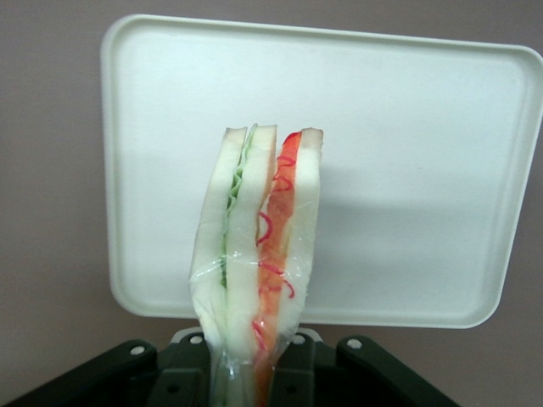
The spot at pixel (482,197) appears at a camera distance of 12.2 inches.
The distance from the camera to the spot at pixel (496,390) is 13.9 inches.
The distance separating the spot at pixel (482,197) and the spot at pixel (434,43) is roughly 5.8 inches.
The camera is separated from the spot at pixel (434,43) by 10.9 inches.
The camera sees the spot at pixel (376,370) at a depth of 3.9 inches.
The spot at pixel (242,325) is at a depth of 4.2 inches.
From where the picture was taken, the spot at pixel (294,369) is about 3.7 inches away.
